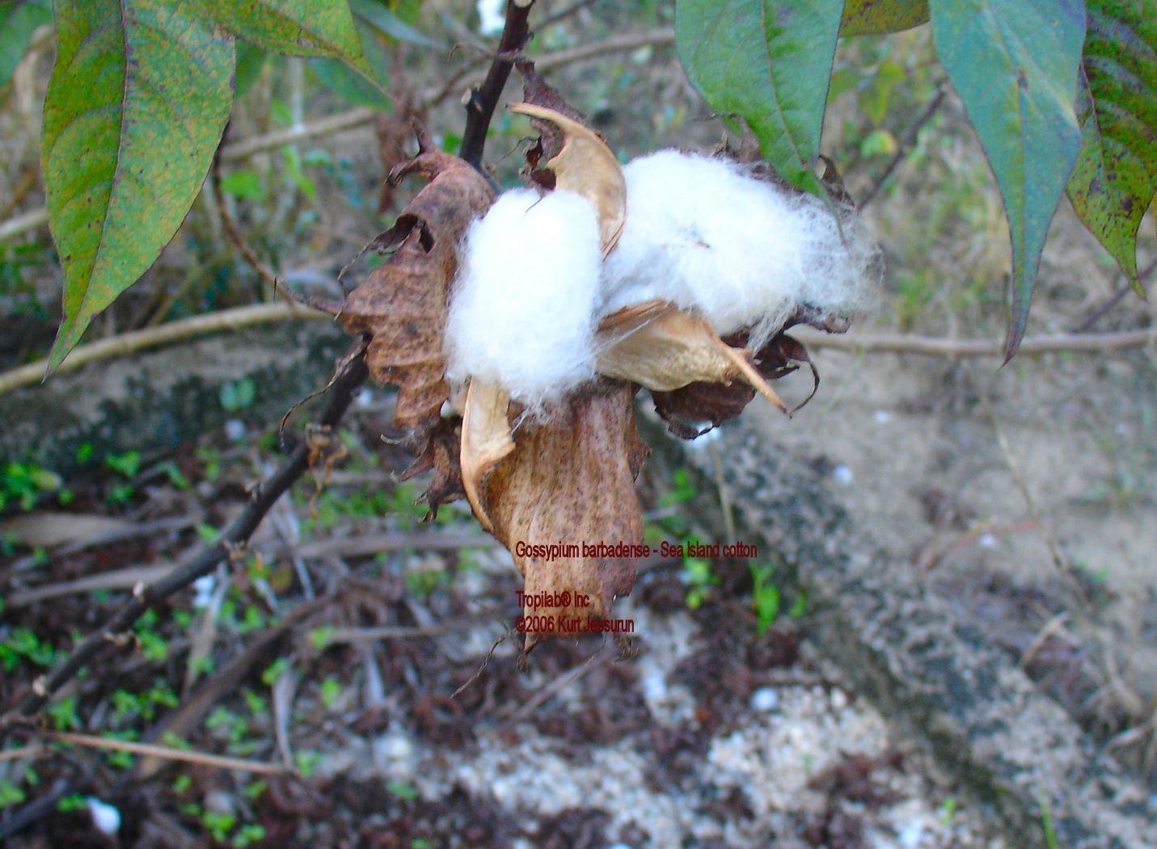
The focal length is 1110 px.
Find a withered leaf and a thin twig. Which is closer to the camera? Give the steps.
Withered leaf: pixel (416, 283), depth ≈ 18.7 cm
Thin twig: pixel (166, 752), depth ≈ 41.5 cm
Comparison: 18.7 < 41.5
Closer: withered leaf
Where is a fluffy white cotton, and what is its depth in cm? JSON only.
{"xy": [732, 248], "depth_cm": 19.4}
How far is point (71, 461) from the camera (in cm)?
55.3
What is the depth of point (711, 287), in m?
0.191
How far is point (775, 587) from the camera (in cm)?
58.2
